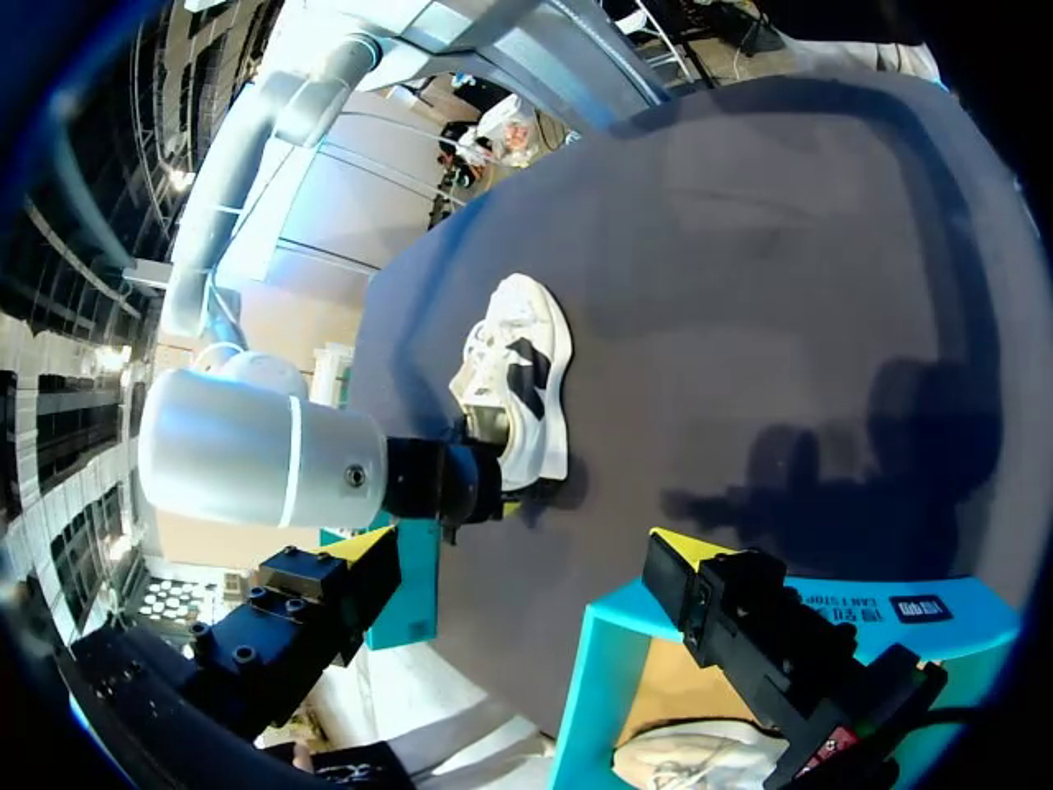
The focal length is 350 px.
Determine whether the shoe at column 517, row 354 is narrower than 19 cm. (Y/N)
Y
